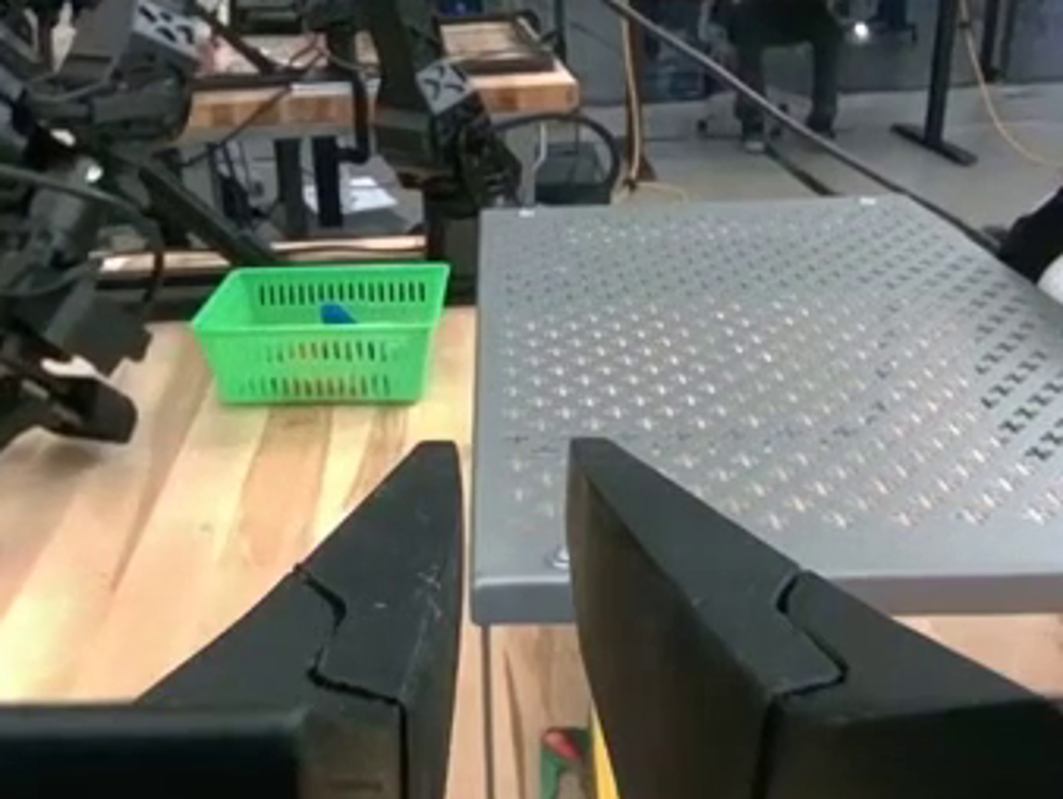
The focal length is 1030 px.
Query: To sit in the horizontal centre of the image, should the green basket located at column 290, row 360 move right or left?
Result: Right
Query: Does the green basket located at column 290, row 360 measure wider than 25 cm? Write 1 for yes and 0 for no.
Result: 0
